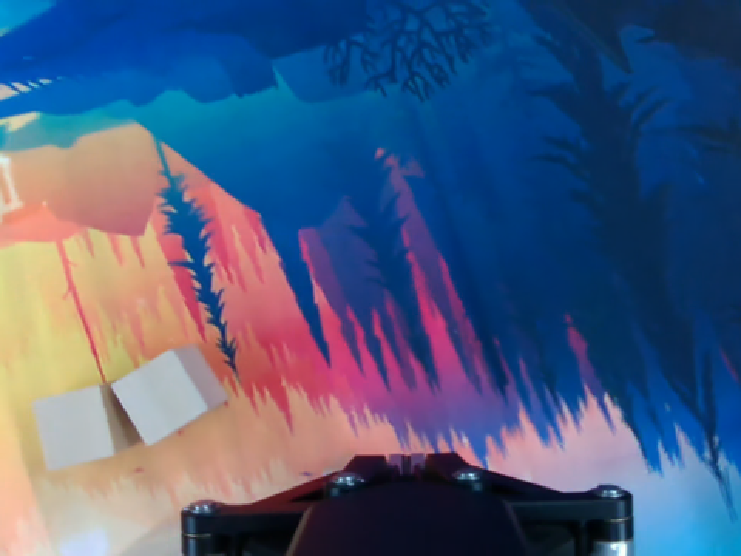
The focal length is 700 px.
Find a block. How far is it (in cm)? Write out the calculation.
Pixel: (170, 391)
Edge pixels: (130, 416), (210, 368)
Span in the image = sqrt((210 - 130)**2 + (416 - 368)**2) = 93 px
Physical span ~ 3.9 cm
Depth = focal length * physical span / span in the image = 700 * 3.9 / 93 = 29.4 cm
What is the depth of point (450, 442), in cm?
31.6
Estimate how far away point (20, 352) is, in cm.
32.4
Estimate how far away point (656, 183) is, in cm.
31.6
